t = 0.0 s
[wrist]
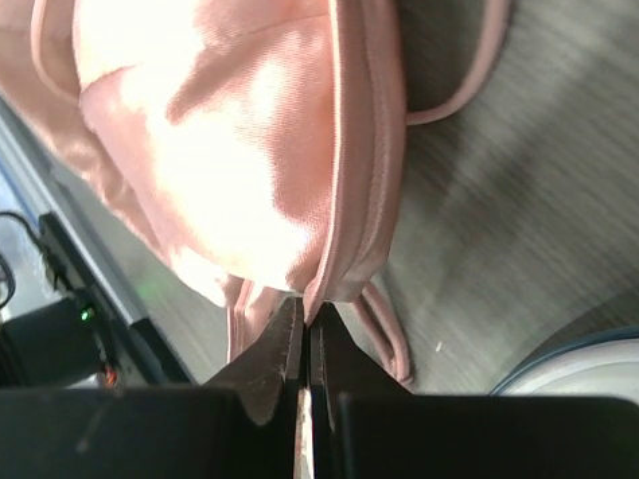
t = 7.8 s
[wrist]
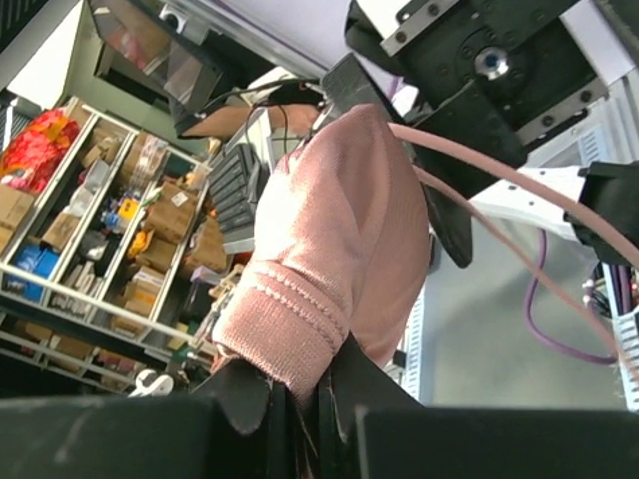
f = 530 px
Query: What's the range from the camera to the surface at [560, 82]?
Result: Around 25.9 cm
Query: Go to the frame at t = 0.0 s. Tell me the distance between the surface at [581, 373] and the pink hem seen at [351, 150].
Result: Around 7.2 cm
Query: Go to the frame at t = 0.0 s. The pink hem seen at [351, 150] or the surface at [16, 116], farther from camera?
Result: The surface at [16, 116]
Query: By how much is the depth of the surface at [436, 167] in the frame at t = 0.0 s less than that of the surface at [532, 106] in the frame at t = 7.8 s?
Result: 12.7 cm
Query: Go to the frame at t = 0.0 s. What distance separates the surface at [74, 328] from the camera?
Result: Around 36.3 cm
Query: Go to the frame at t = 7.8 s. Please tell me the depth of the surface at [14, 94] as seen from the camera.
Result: Around 396.6 cm
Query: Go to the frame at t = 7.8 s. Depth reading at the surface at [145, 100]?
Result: Around 415.6 cm
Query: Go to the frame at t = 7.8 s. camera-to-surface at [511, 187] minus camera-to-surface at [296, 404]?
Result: Around 46.3 cm
